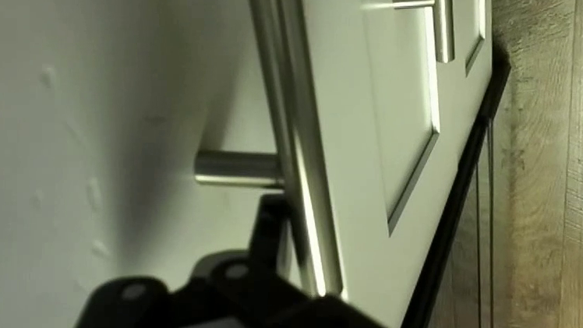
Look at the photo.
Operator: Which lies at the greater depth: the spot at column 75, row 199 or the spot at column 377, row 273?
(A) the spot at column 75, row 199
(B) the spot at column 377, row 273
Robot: B
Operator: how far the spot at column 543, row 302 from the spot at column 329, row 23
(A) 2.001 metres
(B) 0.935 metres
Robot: B
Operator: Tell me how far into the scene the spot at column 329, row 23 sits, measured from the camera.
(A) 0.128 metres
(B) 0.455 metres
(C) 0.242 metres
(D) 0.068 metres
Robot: C
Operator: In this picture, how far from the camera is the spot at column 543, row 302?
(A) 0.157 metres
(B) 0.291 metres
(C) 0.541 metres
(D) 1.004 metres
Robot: D
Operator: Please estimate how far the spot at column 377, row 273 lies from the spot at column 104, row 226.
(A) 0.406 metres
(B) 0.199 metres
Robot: B
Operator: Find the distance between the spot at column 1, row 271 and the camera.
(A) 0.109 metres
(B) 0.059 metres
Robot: A
